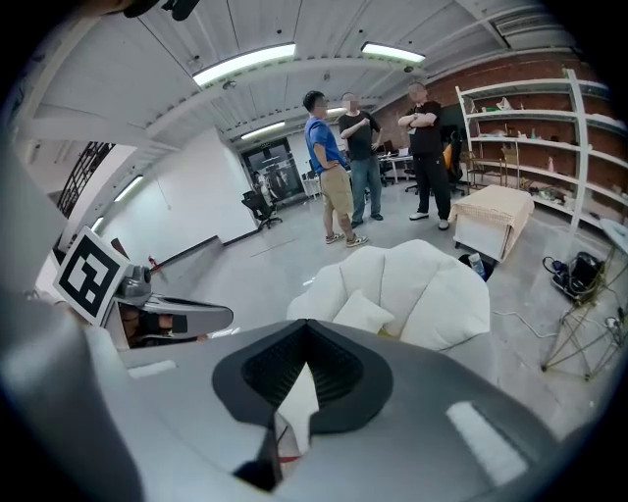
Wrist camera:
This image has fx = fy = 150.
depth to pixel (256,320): 4 ft
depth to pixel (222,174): 10 ft
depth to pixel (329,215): 6 ft
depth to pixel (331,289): 2 ft
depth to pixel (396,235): 5 ft
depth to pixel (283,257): 6 ft
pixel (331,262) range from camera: 5 ft
